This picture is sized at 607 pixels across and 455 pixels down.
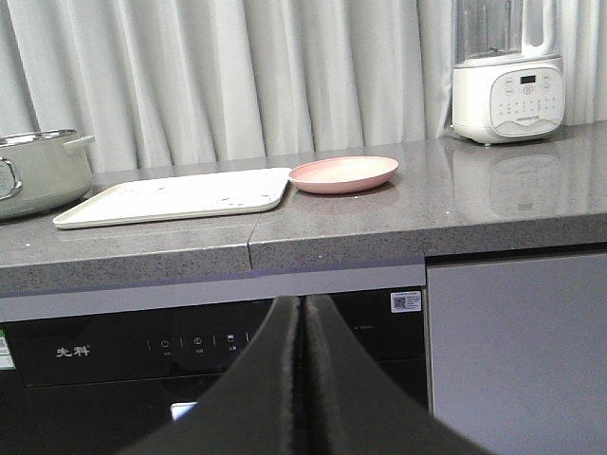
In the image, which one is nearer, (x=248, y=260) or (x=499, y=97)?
(x=248, y=260)

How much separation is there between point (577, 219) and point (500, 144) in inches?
19.09

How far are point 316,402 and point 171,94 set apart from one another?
1222mm

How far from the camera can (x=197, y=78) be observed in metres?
1.183

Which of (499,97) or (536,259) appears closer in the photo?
(536,259)

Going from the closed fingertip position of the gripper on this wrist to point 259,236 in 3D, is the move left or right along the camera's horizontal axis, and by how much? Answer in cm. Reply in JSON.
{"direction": "left", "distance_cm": 5.9}

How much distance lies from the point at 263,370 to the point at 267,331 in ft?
0.048

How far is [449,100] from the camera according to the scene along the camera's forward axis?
1157 mm

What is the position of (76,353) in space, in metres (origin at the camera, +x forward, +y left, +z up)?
(0.688, 0.329, -0.203)

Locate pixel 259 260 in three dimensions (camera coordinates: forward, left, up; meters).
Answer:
(0.614, 0.057, -0.061)

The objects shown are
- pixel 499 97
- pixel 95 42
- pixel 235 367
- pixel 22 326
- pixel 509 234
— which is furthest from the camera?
pixel 95 42

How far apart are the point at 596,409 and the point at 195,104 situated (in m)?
1.024

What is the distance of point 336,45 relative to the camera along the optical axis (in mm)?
1145

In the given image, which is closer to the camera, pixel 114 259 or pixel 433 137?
pixel 114 259

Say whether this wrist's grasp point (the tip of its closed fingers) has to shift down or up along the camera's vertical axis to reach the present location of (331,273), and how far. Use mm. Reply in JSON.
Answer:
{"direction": "down", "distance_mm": 51}

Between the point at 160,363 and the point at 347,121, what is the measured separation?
749 mm

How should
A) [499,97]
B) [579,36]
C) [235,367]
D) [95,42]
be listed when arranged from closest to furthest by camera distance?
[235,367], [499,97], [579,36], [95,42]

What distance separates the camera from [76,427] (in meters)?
0.730

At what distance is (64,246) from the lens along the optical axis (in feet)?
2.239

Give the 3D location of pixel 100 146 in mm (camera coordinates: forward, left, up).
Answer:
(1249, 536, 177)

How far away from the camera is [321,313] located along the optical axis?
104 mm

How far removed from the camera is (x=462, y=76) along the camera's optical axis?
3.381 feet

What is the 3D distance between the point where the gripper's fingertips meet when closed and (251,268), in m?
0.505

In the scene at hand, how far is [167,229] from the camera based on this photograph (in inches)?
27.75

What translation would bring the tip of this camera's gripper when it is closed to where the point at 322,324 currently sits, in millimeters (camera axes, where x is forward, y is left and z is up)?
(-21, -4, 7)

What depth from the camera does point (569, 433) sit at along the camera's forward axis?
2.267 ft

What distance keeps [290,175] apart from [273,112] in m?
0.412
